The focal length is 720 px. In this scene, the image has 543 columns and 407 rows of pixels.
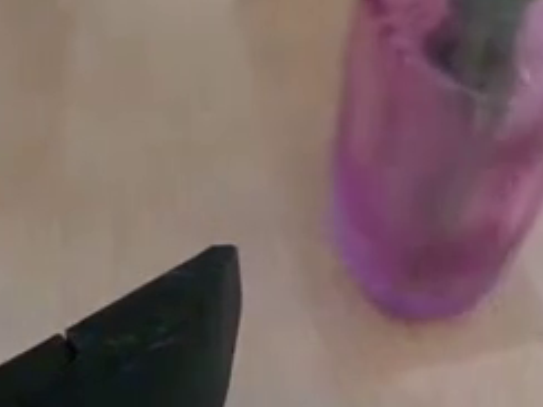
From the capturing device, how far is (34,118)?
17.4 cm

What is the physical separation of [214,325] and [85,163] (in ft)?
0.273

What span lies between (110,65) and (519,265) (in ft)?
0.361

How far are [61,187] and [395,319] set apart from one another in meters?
0.078

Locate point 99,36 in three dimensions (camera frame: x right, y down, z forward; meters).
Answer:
(-0.044, -0.043, 0.189)

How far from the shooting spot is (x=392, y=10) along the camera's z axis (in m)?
0.102

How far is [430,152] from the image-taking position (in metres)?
0.111

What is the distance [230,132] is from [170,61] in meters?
0.028

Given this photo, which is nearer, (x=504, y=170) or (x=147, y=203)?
(x=504, y=170)

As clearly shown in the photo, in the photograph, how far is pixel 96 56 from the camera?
0.185 m

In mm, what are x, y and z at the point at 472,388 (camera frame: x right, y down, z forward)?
(40, 36, 140)

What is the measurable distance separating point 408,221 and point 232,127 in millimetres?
61

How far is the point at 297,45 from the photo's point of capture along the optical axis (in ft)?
0.619

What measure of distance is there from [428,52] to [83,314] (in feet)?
0.287

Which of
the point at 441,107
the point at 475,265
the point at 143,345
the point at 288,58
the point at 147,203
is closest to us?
the point at 143,345

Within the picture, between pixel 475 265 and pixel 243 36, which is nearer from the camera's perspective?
pixel 475 265

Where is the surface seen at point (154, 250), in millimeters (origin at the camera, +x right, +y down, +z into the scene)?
(-24, 10, 156)

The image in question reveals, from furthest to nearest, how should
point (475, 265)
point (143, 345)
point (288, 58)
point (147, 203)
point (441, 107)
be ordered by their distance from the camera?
1. point (288, 58)
2. point (147, 203)
3. point (475, 265)
4. point (441, 107)
5. point (143, 345)

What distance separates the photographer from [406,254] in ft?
0.437

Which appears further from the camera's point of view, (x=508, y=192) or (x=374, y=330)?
(x=374, y=330)

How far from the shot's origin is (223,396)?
10.2 centimetres

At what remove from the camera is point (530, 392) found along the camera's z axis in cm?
13.9

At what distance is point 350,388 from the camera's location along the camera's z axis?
14.0 centimetres
